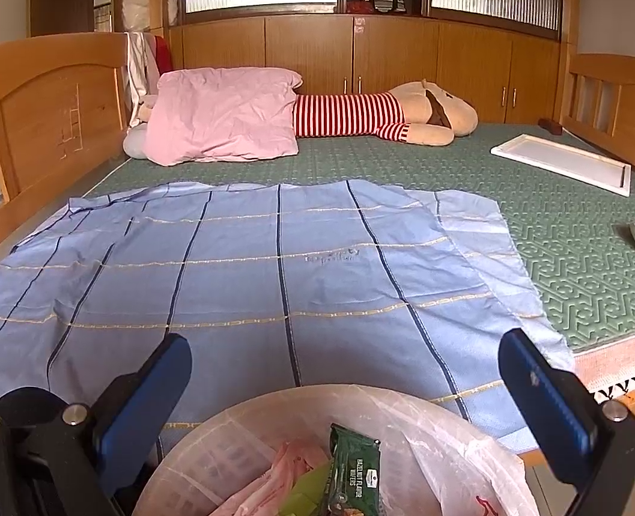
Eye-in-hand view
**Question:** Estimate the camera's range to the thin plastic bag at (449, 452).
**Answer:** 234 millimeters

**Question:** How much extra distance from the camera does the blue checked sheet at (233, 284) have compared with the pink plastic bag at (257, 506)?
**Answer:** 314 millimeters

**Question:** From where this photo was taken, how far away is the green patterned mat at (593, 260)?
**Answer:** 560 millimeters

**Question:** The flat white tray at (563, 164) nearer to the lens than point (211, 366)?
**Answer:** nope

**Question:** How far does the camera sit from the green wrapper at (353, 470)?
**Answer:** 260 millimeters

